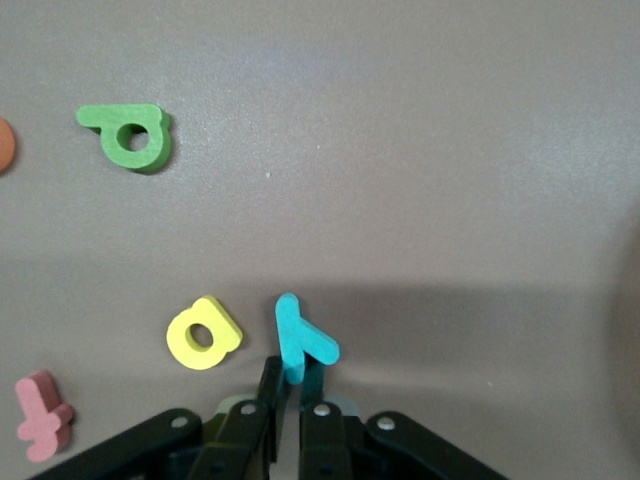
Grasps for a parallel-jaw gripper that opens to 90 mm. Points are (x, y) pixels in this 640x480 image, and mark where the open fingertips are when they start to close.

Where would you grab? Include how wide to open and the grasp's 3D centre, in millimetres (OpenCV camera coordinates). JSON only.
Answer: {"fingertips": [[127, 82], [129, 201]], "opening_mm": 46, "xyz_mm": [-77, -39, 152]}

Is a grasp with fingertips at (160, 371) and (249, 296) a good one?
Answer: Yes

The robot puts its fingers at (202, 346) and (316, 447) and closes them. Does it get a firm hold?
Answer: No

